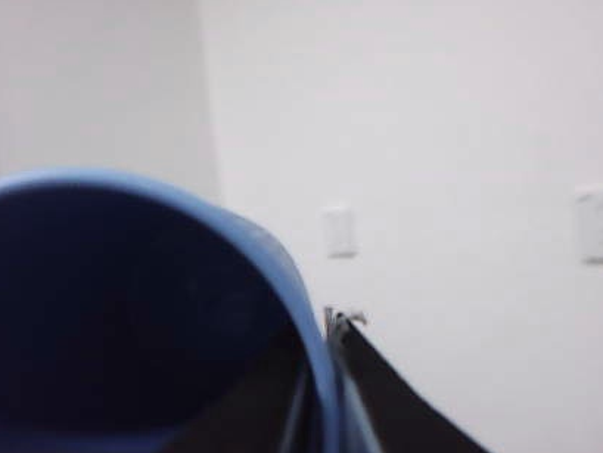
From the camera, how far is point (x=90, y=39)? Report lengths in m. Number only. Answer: 1.201
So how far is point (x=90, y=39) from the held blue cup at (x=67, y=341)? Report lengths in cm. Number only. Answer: 114.4
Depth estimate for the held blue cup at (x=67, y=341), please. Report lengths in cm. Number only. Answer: 16.5
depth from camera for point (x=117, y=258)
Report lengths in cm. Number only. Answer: 17.5
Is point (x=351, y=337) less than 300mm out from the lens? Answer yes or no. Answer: yes
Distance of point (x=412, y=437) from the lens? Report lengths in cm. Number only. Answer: 8.6
